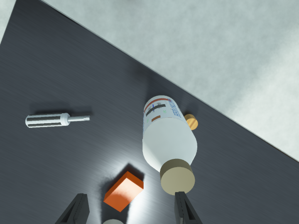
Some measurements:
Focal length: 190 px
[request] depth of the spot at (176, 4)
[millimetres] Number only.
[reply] 1056
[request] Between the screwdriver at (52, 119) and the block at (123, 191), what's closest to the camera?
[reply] screwdriver
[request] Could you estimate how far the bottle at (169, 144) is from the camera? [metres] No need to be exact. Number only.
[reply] 0.19
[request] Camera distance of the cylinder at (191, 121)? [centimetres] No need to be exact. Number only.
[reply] 33
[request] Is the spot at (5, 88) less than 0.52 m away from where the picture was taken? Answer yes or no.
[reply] yes
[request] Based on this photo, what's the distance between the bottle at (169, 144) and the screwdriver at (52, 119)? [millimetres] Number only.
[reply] 228
